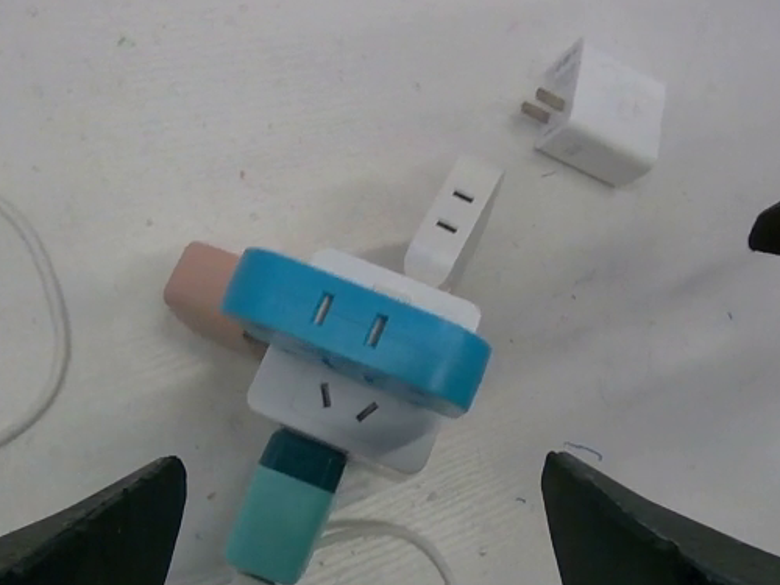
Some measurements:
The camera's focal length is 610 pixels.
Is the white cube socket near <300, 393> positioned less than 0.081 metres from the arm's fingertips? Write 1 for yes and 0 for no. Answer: 1
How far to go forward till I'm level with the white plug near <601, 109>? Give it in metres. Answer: 0.212 metres
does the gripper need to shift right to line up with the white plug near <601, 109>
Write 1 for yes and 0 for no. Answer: 1
